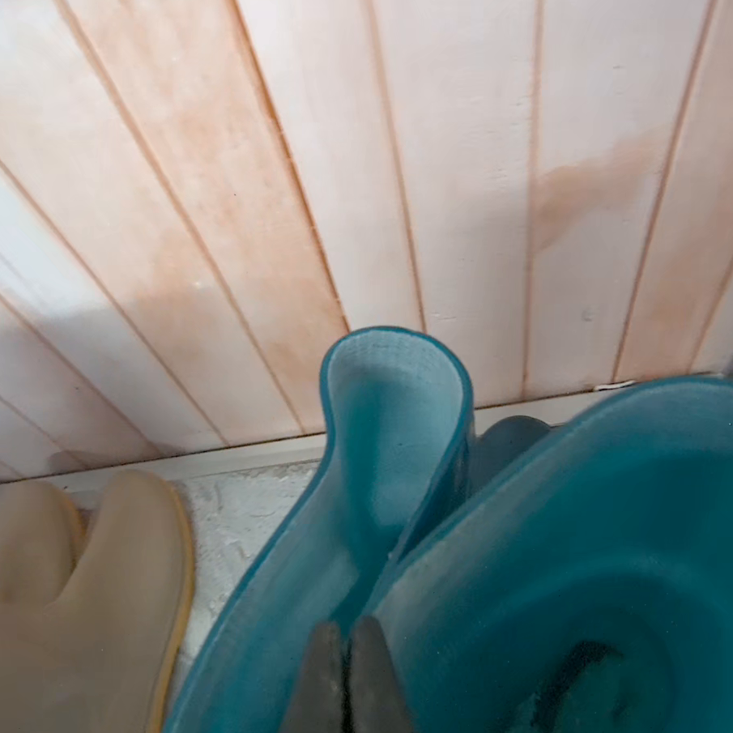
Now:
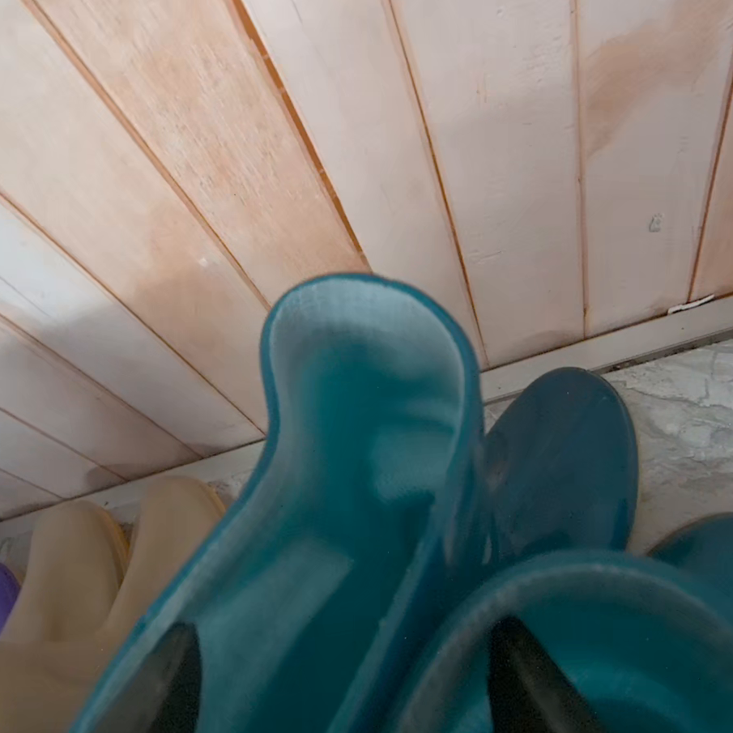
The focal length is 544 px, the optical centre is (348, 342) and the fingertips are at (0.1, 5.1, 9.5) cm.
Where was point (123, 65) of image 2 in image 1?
[161, 119]
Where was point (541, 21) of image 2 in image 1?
[506, 145]
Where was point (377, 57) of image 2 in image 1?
[372, 149]
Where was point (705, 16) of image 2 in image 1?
[634, 163]
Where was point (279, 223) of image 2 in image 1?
[270, 263]
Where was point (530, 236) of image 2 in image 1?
[483, 308]
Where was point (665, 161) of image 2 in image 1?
[599, 266]
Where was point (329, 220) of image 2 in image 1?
[313, 268]
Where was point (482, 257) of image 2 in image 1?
[441, 318]
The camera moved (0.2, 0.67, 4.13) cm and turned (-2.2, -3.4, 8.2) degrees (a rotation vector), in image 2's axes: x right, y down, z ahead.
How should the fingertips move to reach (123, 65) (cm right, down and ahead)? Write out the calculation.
Match in image 1: (161, 119)
Lens distortion: small
Without the rotation = (161, 119) rotated by (2.2, 3.4, -8.2) degrees = (163, 126)
Disparity in y = 126 - 65 = 61 px
Pixels from centre = 126 - 342 = -216 px
Depth = (focal length × move down - pixels from centre × move ahead) / disparity = (544 × 0.67 - (-216) × 4.13) / 61 = (364.48 - (-892.08)) / 61 = 1256.56 / 61 = 20.6 cm
Right of the camera ≈ -8.5 cm
Down from the camera ≈ -9.8 cm
From the fingertips = (right, down, depth) - fingertips = (-8.5, -9.8, 20.6) - (0.1, 5.1, 9.5) = (-8.6, -14.9, 11.1) cm
Would closing now pinch that exact spot? no
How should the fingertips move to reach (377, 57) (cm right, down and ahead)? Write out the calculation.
Match in image 1: (372, 149)
Lens distortion: small
Without the rotation = (372, 149) rotated by (2.2, 3.4, -8.2) degrees = (375, 121)
Disparity in y = 121 - 57 = 64 px
Pixels from centre = 121 - 342 = -221 px
Depth = (focal length × move down - pixels from centre × move ahead) / disparity = (544 × 0.67 - (-221) × 4.13) / 64 = (364.48 - (-912.73)) / 64 = 1277.21 / 64 = 20.0 cm
Right of the camera ≈ 1.1 cm
Down from the camera ≈ -9.8 cm
From the fingertips = (right, down, depth) - fingertips = (1.1, -9.8, 20.0) - (0.1, 5.1, 9.5) = (1.0, -14.9, 10.5) cm
Would closing now pinch that exact spot? no
